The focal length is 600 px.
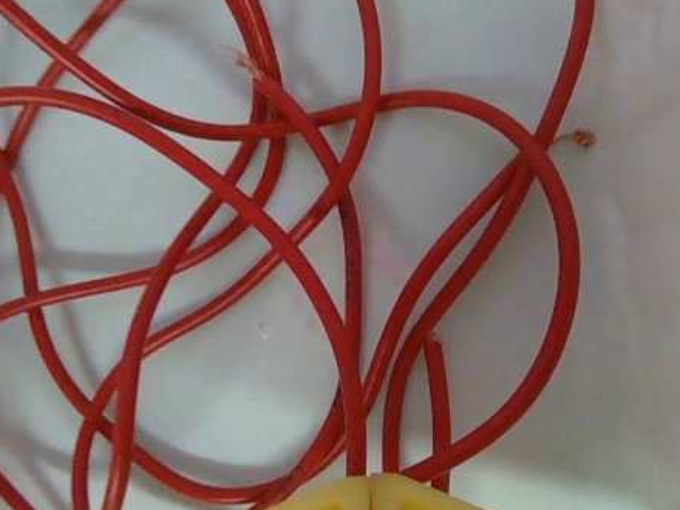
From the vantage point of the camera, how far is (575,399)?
0.333 feet

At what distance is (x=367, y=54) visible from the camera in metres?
0.111

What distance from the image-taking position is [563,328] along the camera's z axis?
0.100m

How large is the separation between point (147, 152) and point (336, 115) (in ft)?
0.138

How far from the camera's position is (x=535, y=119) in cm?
10.4

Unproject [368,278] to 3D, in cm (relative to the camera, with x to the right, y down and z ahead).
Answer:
(0.5, 0.5, 11.3)

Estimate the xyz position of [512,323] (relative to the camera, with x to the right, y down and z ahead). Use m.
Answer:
(0.030, 0.012, 0.105)

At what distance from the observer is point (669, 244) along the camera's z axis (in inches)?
4.02

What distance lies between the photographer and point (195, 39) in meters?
0.124

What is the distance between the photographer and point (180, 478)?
121 millimetres

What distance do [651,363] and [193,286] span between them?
88mm

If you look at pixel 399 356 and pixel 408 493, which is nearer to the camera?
pixel 408 493

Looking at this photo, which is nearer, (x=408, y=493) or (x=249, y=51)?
(x=408, y=493)

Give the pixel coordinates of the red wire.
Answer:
(325,206)

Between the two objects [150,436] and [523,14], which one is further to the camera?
[150,436]

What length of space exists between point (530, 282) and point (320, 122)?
4.9 centimetres

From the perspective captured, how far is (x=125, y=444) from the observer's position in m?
0.115

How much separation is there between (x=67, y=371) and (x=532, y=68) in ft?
0.370
